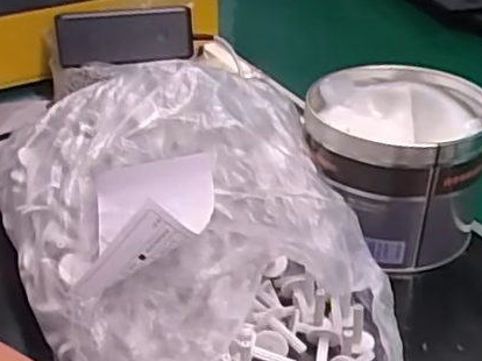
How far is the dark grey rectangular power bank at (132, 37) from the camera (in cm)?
65.1
